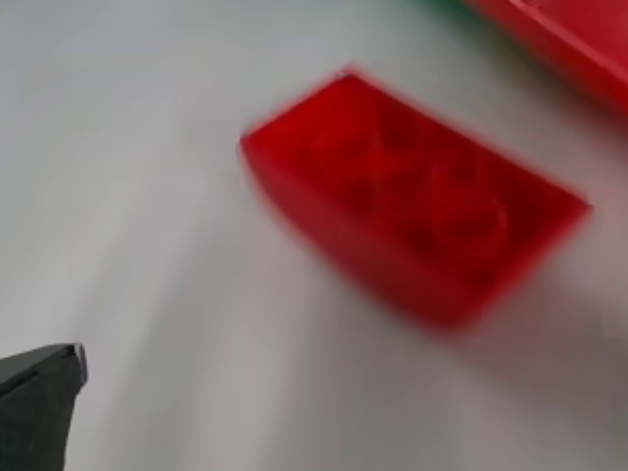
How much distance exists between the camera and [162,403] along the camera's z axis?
0.490 ft

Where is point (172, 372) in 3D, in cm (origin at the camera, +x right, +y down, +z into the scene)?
(-2.7, 2.6, 15.4)

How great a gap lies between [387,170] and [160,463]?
2.70 inches

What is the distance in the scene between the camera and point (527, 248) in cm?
14.2

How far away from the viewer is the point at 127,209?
186 mm

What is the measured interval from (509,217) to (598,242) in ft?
0.086

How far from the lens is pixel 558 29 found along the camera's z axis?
16.9cm

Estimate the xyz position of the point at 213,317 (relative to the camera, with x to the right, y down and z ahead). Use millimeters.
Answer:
(-20, 16, 162)

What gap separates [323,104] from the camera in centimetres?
17.1

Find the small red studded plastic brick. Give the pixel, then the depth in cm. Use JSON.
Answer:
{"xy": [410, 213], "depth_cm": 15.0}

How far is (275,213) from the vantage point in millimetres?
179

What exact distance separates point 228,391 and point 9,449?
75mm

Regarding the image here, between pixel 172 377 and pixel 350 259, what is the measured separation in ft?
0.135

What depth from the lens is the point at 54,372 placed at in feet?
0.293

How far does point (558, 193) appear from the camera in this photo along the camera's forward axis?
5.91 inches
